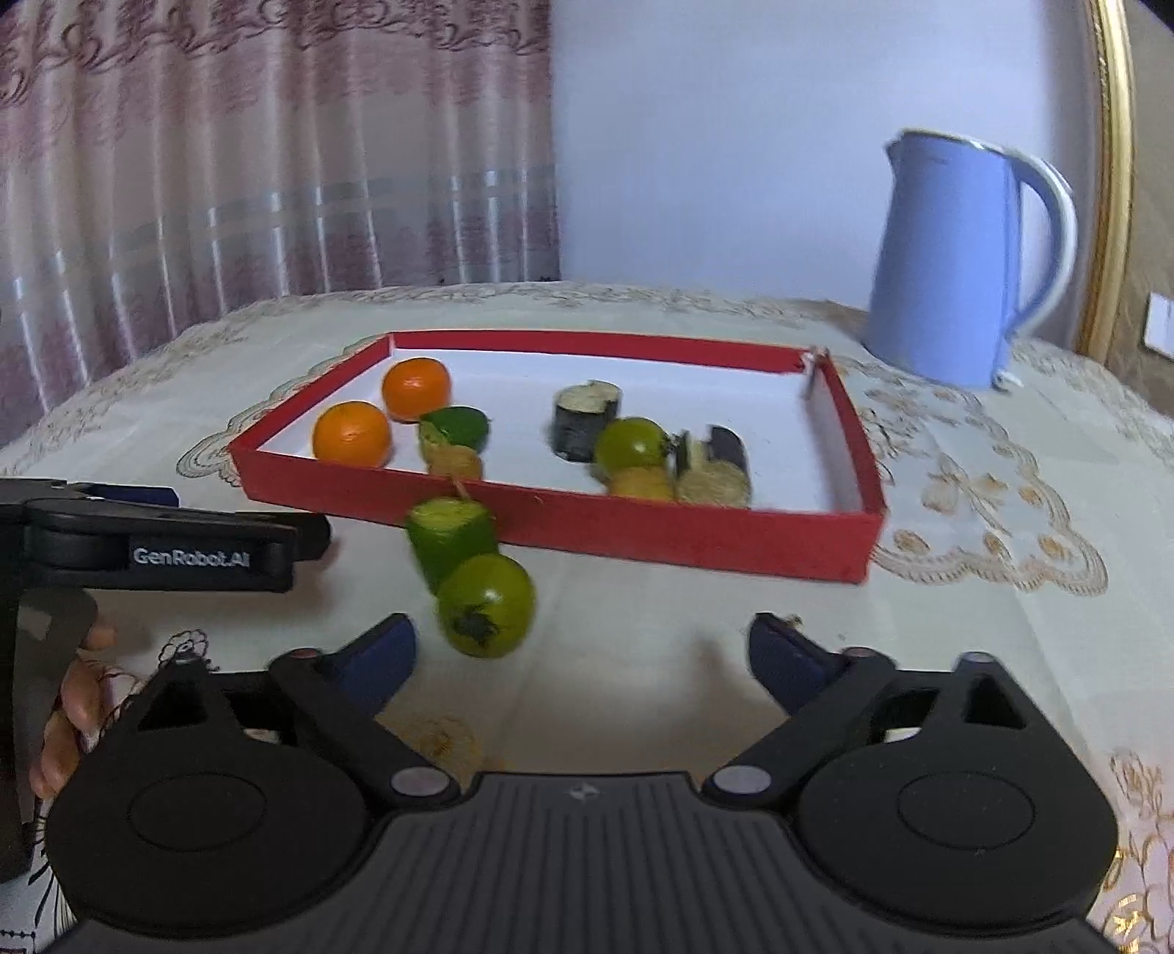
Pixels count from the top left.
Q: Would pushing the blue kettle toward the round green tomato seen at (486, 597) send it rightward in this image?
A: no
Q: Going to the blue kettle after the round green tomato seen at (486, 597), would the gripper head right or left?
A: right
